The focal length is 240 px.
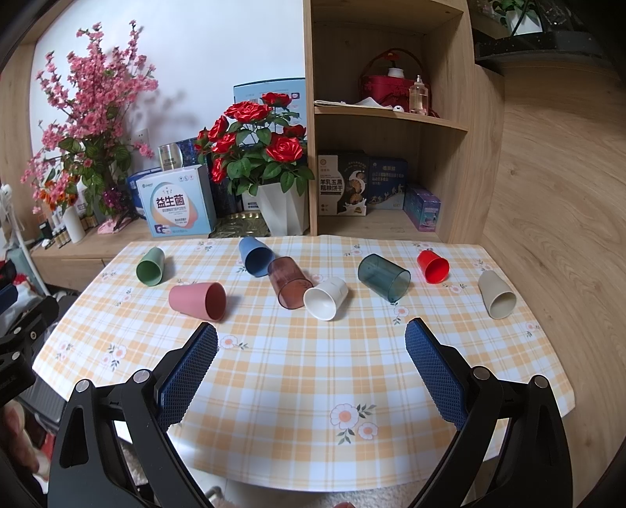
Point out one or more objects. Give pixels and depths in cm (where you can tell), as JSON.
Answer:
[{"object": "light blue box", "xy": [176, 206], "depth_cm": 73.5}, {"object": "brown see-through cup", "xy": [289, 282]}, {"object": "small red cup", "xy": [432, 266], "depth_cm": 52.2}, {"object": "beige cup", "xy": [497, 293], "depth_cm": 37.9}, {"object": "white cup", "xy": [325, 297], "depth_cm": 44.3}, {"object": "blue cup", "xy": [255, 257], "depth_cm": 55.1}]

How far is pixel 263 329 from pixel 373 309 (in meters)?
0.21

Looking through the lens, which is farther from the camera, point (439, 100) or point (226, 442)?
point (439, 100)

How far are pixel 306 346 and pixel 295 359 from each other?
3.1cm

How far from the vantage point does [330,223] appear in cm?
81.7

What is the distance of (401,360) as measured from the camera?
0.34m

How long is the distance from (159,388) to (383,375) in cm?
34.0

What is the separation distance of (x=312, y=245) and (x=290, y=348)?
32.9 centimetres

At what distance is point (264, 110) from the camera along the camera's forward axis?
0.46 metres

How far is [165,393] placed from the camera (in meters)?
0.06

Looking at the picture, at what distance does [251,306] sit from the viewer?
0.46m

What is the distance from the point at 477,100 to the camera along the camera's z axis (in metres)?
0.43

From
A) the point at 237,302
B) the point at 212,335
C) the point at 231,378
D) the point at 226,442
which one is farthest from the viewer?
the point at 237,302

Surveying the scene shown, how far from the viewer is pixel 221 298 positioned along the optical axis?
44.3 cm

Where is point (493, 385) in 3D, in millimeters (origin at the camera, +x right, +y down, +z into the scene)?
(61, 44, 56)

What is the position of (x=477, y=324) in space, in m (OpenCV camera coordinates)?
(0.330, 0.139, 0.390)

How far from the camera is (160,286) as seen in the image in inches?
20.09

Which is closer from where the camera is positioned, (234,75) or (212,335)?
(212,335)
